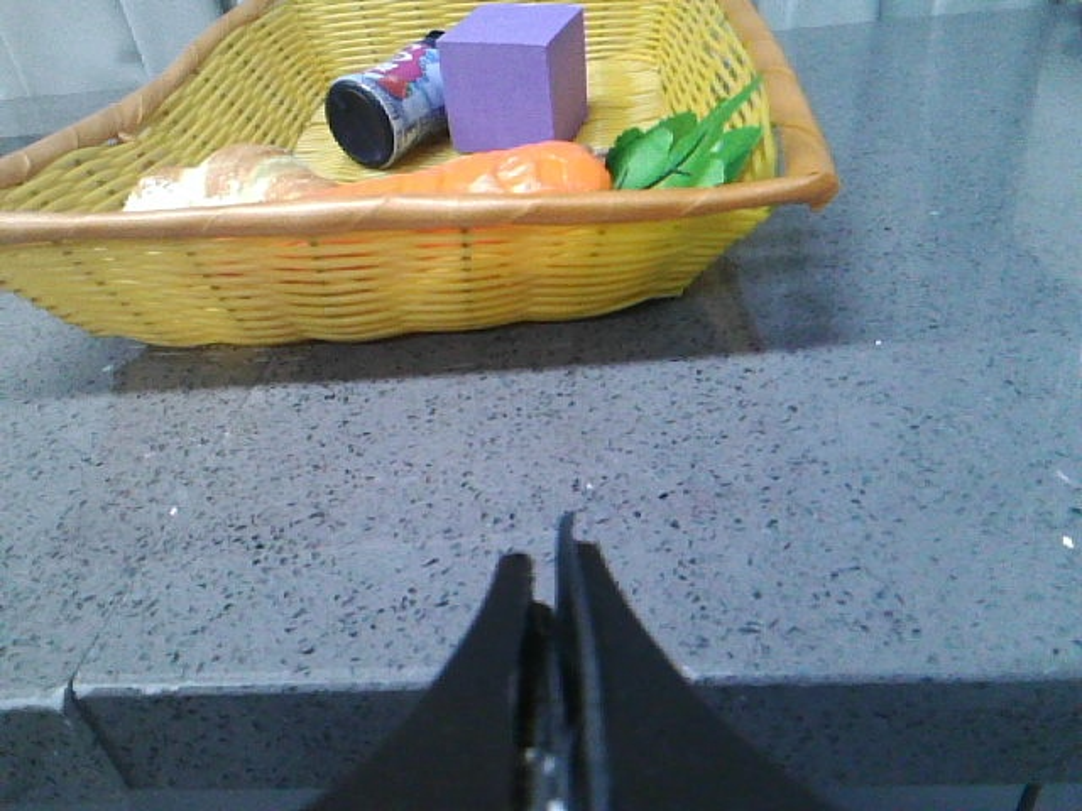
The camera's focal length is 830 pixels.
**Question:** What is the distance between the camera and the carrot?
**Answer:** The depth is 26.3cm.

**Question:** the dark bottle vs the yellow basket, which is further away
**Answer:** That would be the dark bottle.

**Question:** what length is the dark bottle
**Answer:** Estimated 6.5cm.

**Question:** Determine the distance from the purple block at x=514, y=73 to the carrot at x=484, y=174.
**Answer:** approx 17.5cm

**Question:** Can you measure the yellow basket at x=425, y=271 to the dark bottle at x=379, y=115?
**Answer:** Around 19.9cm, point to point.

